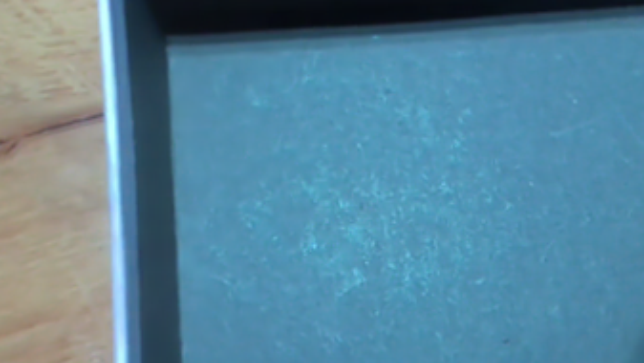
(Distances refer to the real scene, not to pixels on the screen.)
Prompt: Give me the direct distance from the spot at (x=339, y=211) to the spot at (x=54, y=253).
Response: Approximately 80 mm

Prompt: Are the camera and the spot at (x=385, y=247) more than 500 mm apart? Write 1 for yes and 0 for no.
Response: 0

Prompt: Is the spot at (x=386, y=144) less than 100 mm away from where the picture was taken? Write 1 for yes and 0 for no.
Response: 0

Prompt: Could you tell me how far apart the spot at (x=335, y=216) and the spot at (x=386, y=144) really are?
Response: Approximately 25 mm

